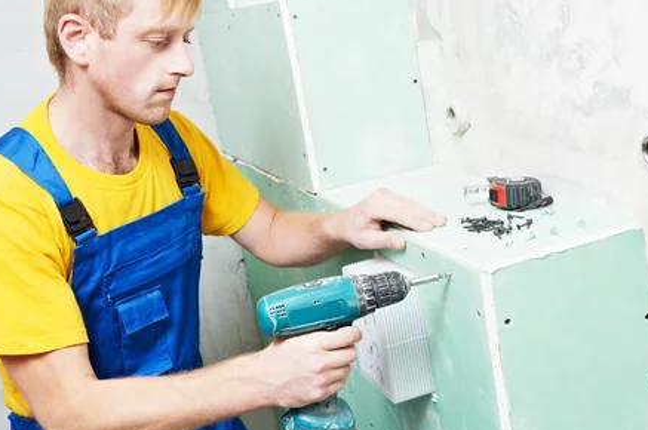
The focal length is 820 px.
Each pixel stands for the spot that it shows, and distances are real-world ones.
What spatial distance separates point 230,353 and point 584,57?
1635mm

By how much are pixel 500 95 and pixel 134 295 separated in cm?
70

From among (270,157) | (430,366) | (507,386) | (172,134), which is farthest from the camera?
(270,157)

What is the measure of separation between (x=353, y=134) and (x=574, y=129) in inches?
19.6

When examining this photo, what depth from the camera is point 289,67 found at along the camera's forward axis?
1533 mm

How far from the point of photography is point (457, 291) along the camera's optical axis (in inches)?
44.7

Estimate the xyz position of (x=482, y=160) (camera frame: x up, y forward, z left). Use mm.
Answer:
(94, 1432, -276)

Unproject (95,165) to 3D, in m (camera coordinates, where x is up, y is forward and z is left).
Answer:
(0.08, 1.38, 0.39)

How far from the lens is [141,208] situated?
141cm

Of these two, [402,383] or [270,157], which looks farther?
[270,157]

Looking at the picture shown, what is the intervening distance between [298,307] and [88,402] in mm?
324

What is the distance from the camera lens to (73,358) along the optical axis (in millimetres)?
1186

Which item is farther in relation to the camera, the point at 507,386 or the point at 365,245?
the point at 365,245

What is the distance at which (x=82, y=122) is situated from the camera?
135cm

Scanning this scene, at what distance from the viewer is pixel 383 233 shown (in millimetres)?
1315

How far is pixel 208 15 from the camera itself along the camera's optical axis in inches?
77.7

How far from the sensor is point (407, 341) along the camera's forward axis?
1268 millimetres

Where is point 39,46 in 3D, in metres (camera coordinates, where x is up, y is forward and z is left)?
(0.43, 2.07, 0.73)

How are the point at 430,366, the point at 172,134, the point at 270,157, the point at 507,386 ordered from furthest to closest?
the point at 270,157, the point at 172,134, the point at 430,366, the point at 507,386

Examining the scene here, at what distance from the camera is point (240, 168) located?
2089 mm

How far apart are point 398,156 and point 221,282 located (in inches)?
39.4

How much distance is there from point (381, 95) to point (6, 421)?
4.79 ft

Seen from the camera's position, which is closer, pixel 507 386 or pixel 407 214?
pixel 507 386
